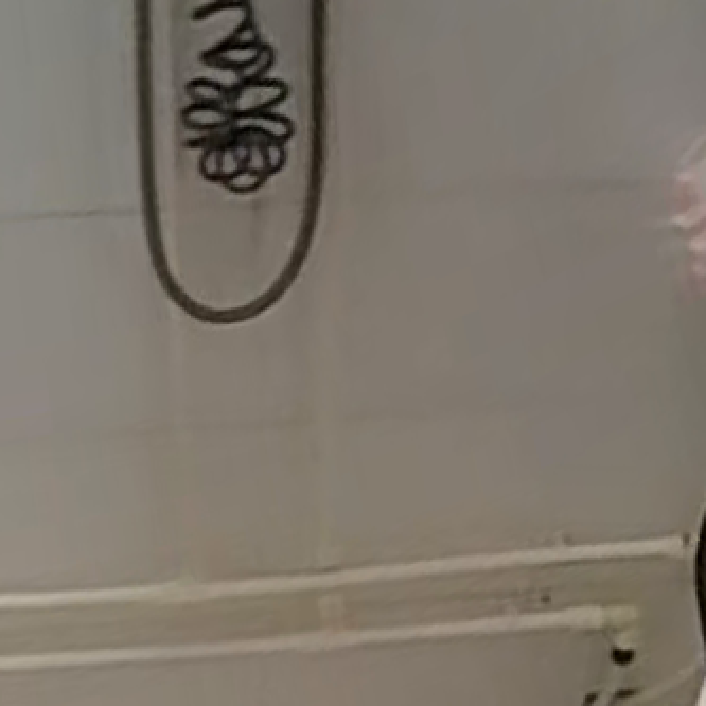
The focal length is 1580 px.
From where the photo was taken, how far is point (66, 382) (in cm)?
146.2

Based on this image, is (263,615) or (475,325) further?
(263,615)

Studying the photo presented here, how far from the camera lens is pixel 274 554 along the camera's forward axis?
1.616 meters

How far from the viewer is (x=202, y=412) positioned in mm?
1458

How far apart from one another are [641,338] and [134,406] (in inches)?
19.57

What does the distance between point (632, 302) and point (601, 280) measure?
0.048 meters

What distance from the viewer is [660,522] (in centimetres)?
166.9

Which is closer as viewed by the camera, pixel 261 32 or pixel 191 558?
pixel 261 32

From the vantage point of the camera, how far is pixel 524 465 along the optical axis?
1.611 m

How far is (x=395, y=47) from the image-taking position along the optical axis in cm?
119.7

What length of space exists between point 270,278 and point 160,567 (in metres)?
0.351

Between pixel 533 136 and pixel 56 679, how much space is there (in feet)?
2.620

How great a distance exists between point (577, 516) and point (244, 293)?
0.450 meters

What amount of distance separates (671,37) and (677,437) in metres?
0.463

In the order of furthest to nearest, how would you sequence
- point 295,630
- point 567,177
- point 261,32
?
point 295,630, point 567,177, point 261,32

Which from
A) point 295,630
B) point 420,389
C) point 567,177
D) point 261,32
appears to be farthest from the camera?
point 295,630

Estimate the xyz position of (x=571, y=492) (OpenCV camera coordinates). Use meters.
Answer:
(0.224, 0.144, 1.638)

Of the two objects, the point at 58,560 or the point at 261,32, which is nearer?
the point at 261,32

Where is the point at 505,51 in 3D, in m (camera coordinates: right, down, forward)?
(0.119, -0.236, 1.245)

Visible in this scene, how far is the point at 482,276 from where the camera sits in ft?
4.696

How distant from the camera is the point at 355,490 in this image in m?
1.584

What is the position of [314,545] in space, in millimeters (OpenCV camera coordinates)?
(-39, 198, 1618)

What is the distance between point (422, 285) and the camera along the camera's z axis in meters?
1.413
